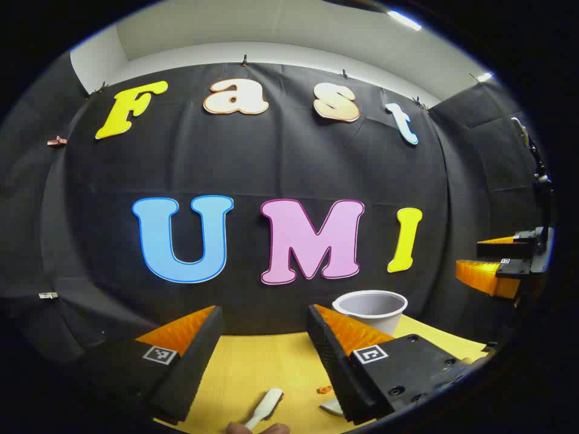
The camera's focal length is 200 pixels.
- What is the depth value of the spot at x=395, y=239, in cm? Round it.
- 67 cm
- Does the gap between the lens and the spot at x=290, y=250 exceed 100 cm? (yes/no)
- no
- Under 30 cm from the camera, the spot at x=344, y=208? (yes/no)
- no
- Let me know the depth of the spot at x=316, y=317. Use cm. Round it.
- 12 cm
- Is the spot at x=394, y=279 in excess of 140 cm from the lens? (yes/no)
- no
